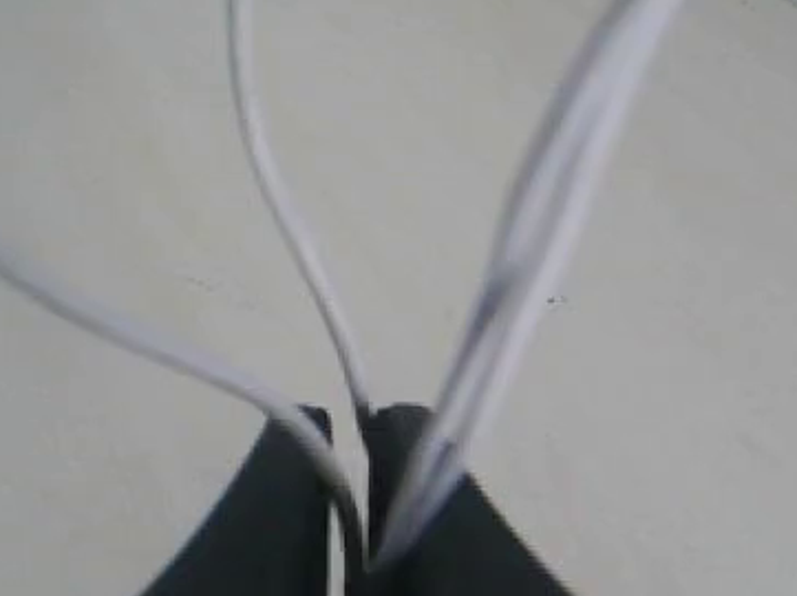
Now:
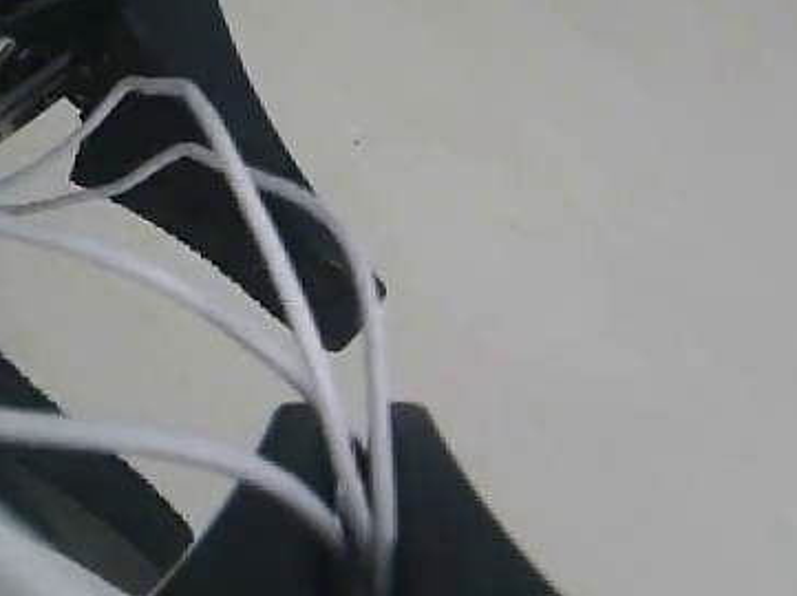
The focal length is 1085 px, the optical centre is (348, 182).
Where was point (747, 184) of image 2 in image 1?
out of view
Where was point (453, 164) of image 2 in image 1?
[664, 338]
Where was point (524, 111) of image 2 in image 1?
[757, 292]
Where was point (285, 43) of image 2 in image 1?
[479, 163]
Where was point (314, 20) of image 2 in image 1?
[515, 145]
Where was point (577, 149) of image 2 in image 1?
out of view
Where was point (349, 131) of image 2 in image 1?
[541, 275]
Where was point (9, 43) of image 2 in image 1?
moved
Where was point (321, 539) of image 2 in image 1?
on the gripper
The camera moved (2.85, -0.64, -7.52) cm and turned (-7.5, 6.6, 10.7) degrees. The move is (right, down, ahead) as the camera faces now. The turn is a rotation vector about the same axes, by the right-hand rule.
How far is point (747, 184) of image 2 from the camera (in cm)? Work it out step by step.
Same point in image 1: out of view, so can't triangulate
Depth by eye ≈ 50.5 cm
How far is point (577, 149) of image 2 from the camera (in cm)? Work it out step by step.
Same point in image 1: out of view, so can't triangulate
Depth by eye ≈ 53.0 cm
